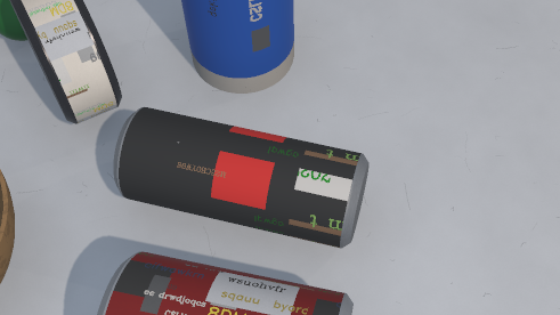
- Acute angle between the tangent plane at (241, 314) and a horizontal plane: 7°
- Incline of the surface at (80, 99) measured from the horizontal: 87°
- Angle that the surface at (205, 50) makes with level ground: 90°
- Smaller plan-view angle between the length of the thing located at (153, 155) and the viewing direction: 73°
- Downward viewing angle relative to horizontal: 56°
